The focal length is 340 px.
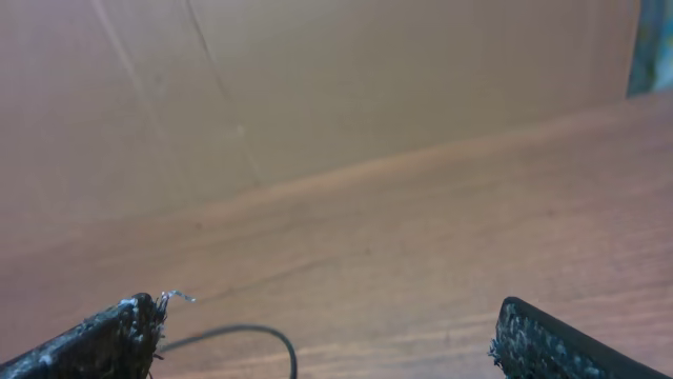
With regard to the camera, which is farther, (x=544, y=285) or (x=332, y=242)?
(x=332, y=242)

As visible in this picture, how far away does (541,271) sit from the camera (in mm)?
310

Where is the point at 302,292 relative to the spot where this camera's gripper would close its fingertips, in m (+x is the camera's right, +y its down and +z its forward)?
(-0.034, 0.078, 0.275)

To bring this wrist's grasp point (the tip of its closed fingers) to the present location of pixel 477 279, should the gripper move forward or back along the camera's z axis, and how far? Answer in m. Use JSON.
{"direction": "forward", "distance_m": 0.226}

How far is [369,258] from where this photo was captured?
39.0 cm

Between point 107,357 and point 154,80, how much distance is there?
59.9 cm

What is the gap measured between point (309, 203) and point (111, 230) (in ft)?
1.367

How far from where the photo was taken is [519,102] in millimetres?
580

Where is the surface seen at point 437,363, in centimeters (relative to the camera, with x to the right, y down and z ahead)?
(8.0, 13.5, 26.1)

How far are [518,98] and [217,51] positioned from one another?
0.509 metres

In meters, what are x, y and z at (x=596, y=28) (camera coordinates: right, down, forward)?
(0.410, -0.248, 0.526)

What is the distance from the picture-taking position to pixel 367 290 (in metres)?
0.348

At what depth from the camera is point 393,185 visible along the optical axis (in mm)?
520

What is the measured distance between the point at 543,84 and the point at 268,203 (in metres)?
0.503

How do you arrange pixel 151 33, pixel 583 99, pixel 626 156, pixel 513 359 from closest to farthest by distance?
pixel 513 359
pixel 626 156
pixel 151 33
pixel 583 99

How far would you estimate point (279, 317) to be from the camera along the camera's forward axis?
34.6 centimetres

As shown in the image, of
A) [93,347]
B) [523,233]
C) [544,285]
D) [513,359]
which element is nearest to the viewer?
[93,347]

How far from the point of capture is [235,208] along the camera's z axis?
0.597 meters

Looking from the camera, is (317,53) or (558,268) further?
(317,53)

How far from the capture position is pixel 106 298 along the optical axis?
45.8 cm

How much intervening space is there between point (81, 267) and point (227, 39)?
0.442 metres

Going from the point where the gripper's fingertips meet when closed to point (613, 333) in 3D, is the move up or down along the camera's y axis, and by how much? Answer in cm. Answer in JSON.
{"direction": "down", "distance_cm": 7.0}

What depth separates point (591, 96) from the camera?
0.574 metres

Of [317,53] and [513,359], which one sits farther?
[317,53]

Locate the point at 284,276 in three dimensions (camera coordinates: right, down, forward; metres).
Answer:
(-0.058, 0.104, 0.402)

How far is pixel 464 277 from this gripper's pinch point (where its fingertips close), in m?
0.270

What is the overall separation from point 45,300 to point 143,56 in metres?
0.400
